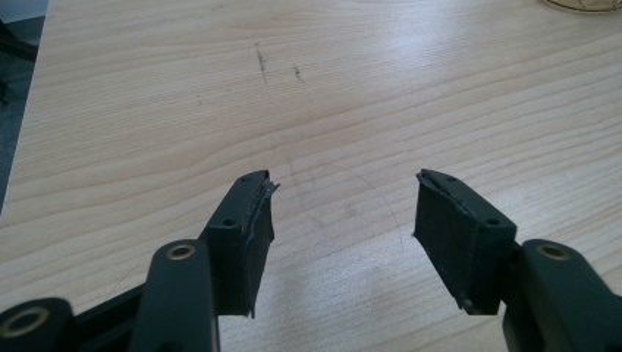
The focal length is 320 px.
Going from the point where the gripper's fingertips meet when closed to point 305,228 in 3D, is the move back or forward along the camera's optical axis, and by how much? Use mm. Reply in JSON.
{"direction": "forward", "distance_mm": 38}

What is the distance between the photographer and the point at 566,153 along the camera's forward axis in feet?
0.543

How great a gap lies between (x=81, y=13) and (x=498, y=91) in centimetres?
30.9

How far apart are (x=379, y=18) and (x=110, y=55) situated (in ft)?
0.632

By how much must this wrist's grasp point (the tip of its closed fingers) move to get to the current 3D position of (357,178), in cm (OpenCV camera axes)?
(1.4, -0.1, 5.1)

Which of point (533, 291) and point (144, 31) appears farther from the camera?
point (144, 31)

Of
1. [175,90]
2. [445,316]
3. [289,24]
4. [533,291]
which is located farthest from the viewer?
[289,24]

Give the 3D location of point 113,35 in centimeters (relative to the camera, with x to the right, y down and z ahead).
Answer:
(-14.5, -10.3, 23.2)

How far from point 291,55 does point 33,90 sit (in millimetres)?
170

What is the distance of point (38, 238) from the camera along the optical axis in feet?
0.499

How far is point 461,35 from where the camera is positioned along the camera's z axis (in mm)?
218

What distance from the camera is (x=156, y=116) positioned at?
190mm

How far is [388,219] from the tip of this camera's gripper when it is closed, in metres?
0.050

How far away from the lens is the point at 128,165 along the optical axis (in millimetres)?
173

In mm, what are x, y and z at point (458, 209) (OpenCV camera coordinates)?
(37, 8, 79)

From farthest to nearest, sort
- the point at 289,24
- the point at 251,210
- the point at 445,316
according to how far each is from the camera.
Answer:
1. the point at 289,24
2. the point at 445,316
3. the point at 251,210

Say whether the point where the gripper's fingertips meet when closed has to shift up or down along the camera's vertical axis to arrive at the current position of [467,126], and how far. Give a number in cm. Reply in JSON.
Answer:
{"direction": "up", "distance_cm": 3.0}

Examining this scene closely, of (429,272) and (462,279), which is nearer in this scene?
(462,279)

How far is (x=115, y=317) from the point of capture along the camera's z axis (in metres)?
0.063

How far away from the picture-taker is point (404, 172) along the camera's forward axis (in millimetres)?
163

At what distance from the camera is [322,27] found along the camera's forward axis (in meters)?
0.228

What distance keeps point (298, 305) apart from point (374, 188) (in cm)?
6.6

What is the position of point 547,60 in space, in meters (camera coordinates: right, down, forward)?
(0.151, -0.074, 0.202)

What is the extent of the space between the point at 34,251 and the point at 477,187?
0.215 meters

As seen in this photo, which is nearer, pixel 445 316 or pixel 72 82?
pixel 445 316

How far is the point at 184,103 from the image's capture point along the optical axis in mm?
195

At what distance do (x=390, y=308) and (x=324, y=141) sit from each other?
90mm
